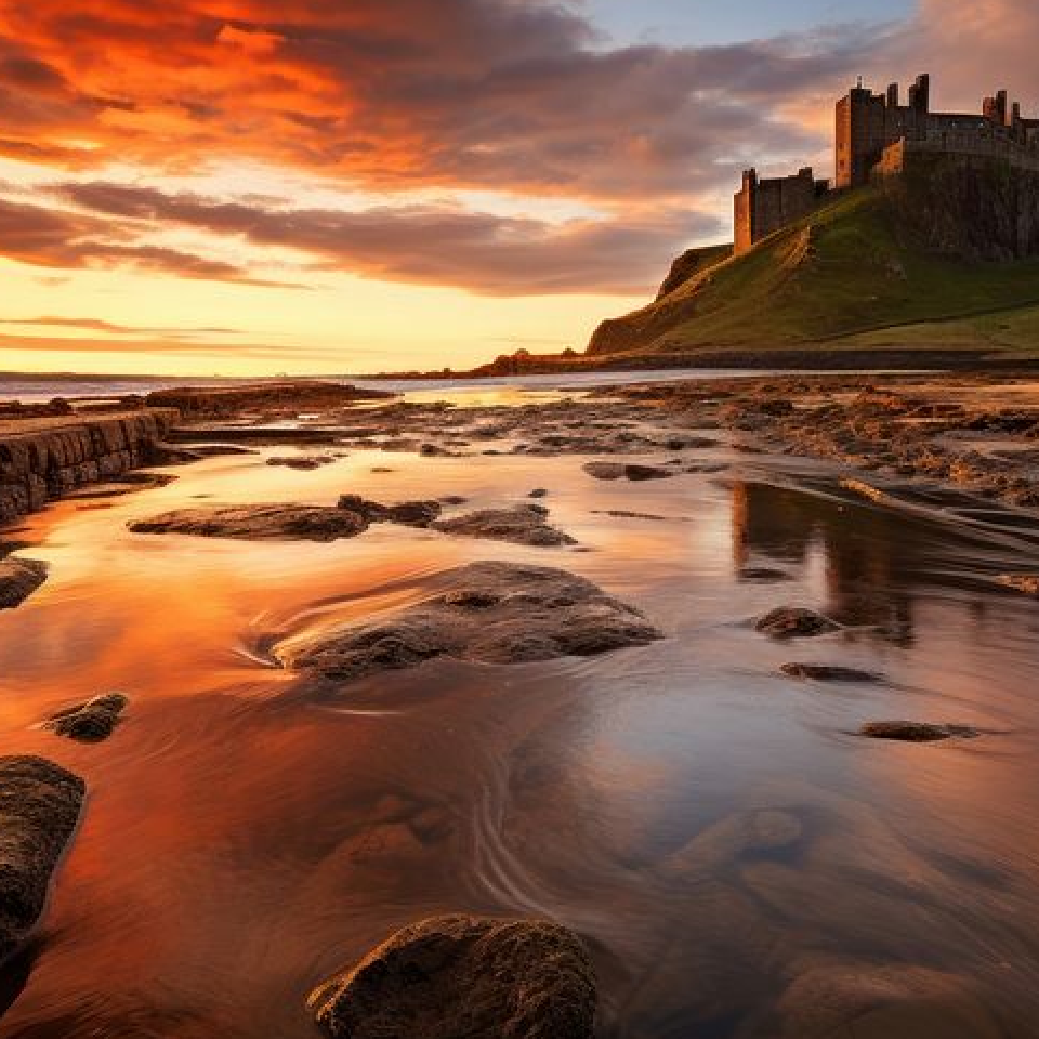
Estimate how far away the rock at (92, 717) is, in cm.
418.0
